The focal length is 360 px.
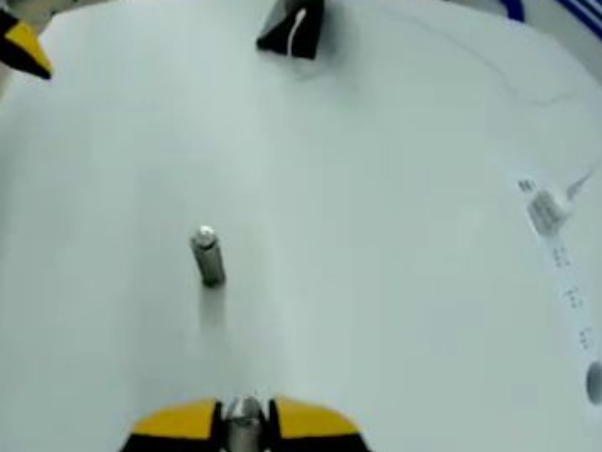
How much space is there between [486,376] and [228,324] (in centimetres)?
18.8

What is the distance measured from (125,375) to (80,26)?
51.6cm

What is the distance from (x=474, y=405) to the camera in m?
0.203

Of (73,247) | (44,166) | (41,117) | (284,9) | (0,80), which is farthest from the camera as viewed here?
(0,80)

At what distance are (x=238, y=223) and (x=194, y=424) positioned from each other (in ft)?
0.600

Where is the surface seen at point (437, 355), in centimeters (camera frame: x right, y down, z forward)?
(9.7, 8.7, 22.1)

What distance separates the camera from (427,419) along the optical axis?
7.74 inches

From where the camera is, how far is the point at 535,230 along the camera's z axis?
293mm

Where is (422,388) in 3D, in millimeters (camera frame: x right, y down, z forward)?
(83, 105, 207)

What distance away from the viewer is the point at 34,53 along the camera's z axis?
156mm

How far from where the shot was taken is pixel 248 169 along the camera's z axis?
0.281 meters

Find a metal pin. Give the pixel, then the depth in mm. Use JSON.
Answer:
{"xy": [245, 430], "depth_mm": 97}

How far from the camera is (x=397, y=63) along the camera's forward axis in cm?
40.2

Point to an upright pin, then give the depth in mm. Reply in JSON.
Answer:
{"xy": [206, 255], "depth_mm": 185}

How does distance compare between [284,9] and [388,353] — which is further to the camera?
[284,9]

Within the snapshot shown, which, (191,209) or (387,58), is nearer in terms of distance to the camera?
(191,209)

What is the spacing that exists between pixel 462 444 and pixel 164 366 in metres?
0.206

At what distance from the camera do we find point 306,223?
0.261m

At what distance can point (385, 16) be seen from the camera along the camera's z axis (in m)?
0.484
